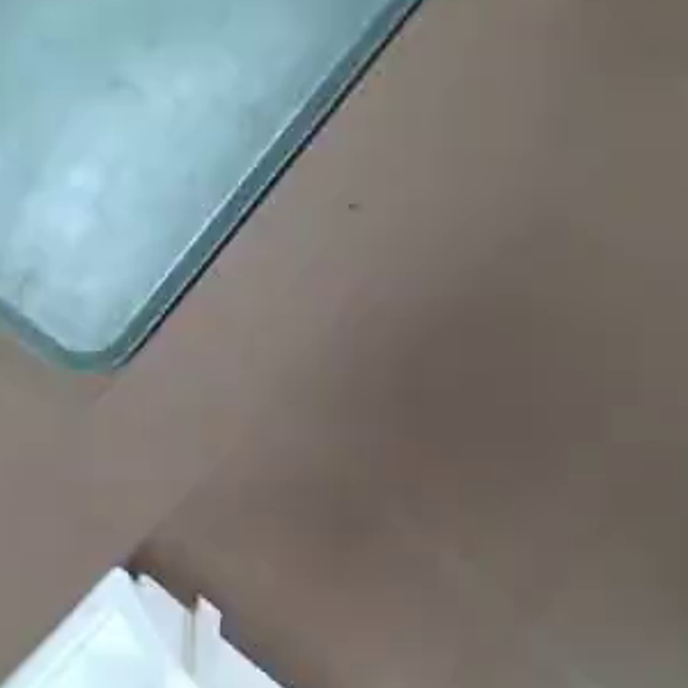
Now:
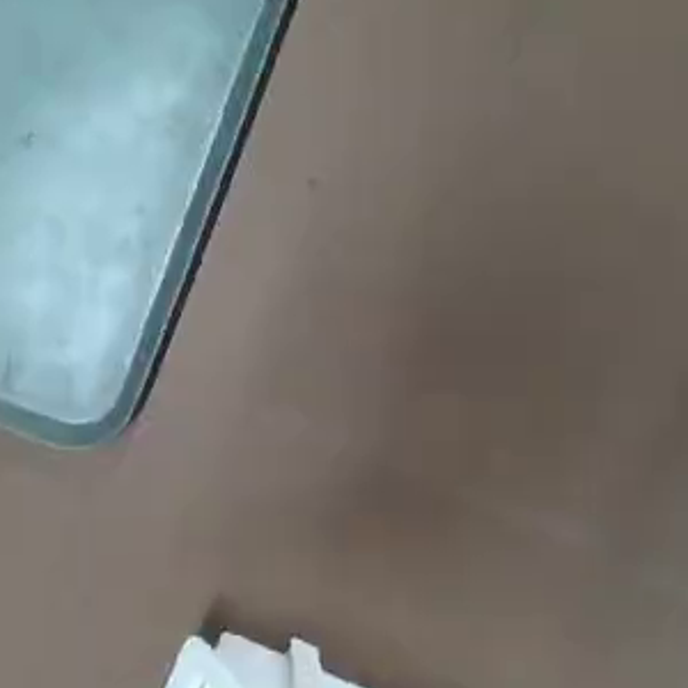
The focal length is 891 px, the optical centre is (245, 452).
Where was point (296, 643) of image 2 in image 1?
[202, 601]
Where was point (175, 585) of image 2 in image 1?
[113, 520]
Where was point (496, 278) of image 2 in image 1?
[476, 341]
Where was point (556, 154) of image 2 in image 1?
[559, 252]
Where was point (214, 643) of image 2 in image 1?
[135, 579]
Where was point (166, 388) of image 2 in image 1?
[162, 344]
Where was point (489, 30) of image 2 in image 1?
[538, 128]
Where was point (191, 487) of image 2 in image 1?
[156, 437]
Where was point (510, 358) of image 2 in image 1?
[465, 413]
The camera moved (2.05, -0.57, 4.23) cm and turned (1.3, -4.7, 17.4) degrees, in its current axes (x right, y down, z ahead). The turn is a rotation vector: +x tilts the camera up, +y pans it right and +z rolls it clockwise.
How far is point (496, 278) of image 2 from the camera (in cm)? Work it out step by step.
In image 1: (476, 341)
Lens distortion: small
Without the rotation = (476, 341) rotated by (-1.3, 4.7, -17.4) degrees = (512, 283)
Disparity in x = 512 − 496 = 16 px
Pixels from centre = 512 − 245 = 267 px
Depth = (focal length × move right − pixels from centre × move ahead) ÷ disparity = (891 × 2.05 − 267 × 4.23) ÷ 16 = (1826.55 − 1129.41) ÷ 16 = 697.14 ÷ 16 = 43.6 cm
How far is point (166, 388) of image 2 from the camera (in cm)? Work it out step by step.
In image 1: (162, 344)
Lens distortion: small
Without the rotation = (162, 344) rotated by (-1.3, 4.7, -17.4) degrees = (209, 383)
Disparity in x = 209 − 166 = 43 px
Pixels from centre = 209 − 245 = -36 px
Depth = (focal length × move right − pixels from centre × move ahead) ÷ disparity = (891 × 2.05 − (-36) × 4.23) ÷ 43 = (1826.55 − (-152.28)) ÷ 43 = 1978.83 ÷ 43 = 46.0 cm
